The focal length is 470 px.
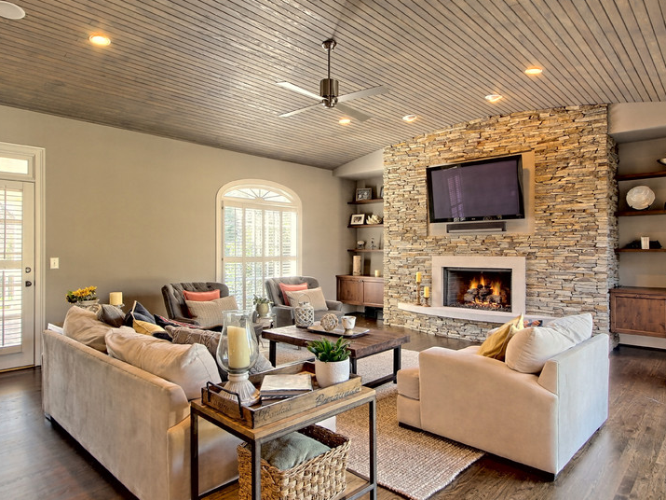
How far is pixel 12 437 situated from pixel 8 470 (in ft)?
1.76

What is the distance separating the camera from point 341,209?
8.58m

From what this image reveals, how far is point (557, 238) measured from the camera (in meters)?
5.67

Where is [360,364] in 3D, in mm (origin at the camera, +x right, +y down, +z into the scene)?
(289, 1193, 4961)

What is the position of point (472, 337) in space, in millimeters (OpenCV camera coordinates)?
(1901, 1175, 6361)

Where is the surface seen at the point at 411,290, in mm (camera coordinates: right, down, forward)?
(1186, 604, 7065)

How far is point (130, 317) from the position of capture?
11.0 feet

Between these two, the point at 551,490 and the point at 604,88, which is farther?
the point at 604,88

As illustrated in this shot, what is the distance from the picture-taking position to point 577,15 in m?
3.17

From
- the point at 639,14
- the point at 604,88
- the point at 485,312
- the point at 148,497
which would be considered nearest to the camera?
the point at 148,497

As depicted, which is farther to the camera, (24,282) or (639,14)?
(24,282)

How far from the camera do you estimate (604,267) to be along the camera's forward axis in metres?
5.34

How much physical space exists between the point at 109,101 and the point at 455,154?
4349mm

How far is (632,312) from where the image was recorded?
533 cm

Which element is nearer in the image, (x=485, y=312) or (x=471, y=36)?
(x=471, y=36)

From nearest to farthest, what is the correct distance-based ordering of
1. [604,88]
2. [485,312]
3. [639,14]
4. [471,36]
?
[639,14], [471,36], [604,88], [485,312]

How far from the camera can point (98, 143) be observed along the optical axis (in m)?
5.42

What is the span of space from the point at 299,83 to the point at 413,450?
3455 mm

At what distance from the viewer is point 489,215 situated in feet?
20.0

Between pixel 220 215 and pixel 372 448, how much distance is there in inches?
197

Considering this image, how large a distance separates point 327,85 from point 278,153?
3.81 metres

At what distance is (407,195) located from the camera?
23.3ft

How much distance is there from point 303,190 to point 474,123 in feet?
9.80
